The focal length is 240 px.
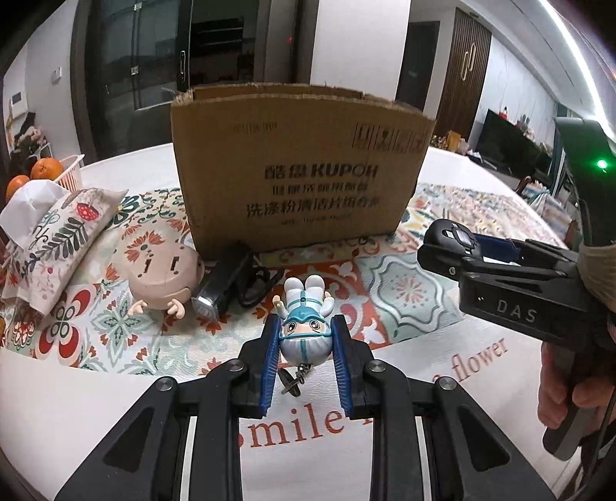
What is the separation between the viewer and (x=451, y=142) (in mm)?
2023

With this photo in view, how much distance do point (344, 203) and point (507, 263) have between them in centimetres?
16.2

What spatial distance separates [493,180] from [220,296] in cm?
88.0

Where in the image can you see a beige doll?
[164,275]

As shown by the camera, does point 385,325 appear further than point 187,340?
Yes

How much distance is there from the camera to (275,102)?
132 mm

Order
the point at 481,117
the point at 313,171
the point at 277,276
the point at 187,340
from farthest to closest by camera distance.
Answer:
the point at 481,117 > the point at 277,276 > the point at 313,171 > the point at 187,340

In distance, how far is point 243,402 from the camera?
6.5cm

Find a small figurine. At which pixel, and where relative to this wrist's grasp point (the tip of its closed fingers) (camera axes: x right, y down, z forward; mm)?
[304, 332], offset (0, -3, -27)

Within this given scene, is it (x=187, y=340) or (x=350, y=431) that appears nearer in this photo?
(x=350, y=431)

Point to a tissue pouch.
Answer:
[50, 239]

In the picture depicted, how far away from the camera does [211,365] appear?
0.15 meters

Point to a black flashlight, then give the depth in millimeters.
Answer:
[225, 279], 176 millimeters

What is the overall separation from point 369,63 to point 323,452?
1.68 meters

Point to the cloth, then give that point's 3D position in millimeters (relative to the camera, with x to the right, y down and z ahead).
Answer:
(404, 277), at (103, 16, 232)

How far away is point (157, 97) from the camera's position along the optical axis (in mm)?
1128

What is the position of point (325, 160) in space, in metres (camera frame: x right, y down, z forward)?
(0.016, -0.082, 0.178)

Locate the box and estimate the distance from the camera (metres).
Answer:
[300,174], 0.182 metres

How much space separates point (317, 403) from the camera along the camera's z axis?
14.1 centimetres

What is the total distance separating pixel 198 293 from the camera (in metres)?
0.16

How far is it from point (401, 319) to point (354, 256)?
3.31 inches

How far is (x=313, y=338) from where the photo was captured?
4.01 inches

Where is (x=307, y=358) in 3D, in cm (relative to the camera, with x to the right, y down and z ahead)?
(0.1, 4.3, 9.9)
